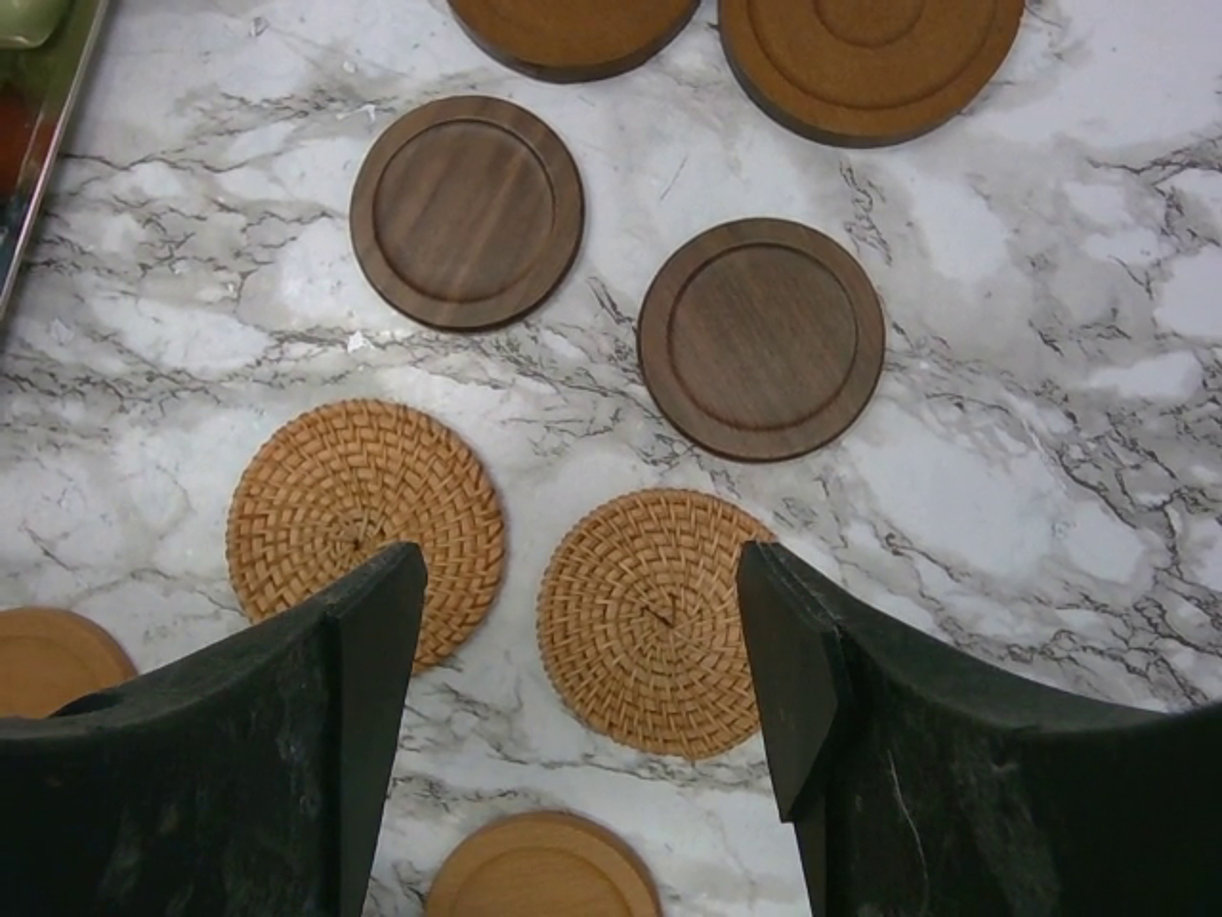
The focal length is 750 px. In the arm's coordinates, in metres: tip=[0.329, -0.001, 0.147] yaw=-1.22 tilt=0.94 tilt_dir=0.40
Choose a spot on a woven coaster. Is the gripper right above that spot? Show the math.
Woven coaster: pixel (363, 476)
Spot straight below the gripper: (615, 532)
Offset right in the picture ≈ -0.094 m
Offset up in the picture ≈ 0.022 m
Picture right, in the arm's axes = (cos(yaw), sin(yaw)) = (cos(-1.22), sin(-1.22)) = (0.344, -0.939)
Picture up, in the arm's axes = (-sin(yaw), cos(yaw)) = (0.939, 0.344)
Move = offset right × picture right + offset up × picture up = -0.094 × (0.344, -0.939) + 0.022 × (0.939, 0.344) = (-0.012, 0.096) m
New position = tip + move = (0.329, -0.001) + (-0.012, 0.096) = (0.317, 0.095) m
Length of the move = √((-0.012)² + 0.096²) = 0.097 m
Lined up (within 0.02 m)? 0.097 ≥ 0.02, so no
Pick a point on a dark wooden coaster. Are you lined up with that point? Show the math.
Dark wooden coaster: pixel (468, 201)
Spot straight below the gripper: (615, 532)
Offset right in the picture ≈ -0.053 m
Offset up in the picture ≈ 0.125 m
Picture right, in the arm's axes = (cos(yaw), sin(yaw)) = (cos(-1.22), sin(-1.22)) = (0.344, -0.939)
Picture up, in the arm's axes = (-sin(yaw), cos(yaw)) = (0.939, 0.344)
Move = offset right × picture right + offset up × picture up = -0.053 × (0.344, -0.939) + 0.125 × (0.939, 0.344) = (0.099, 0.093) m
New position = tip + move = (0.329, -0.001) + (0.099, 0.093) = (0.428, 0.092) m
Length of the move = √(0.099² + 0.093²) = 0.136 m
Lined up (within 0.02 m)? 0.136 ≥ 0.02, so no
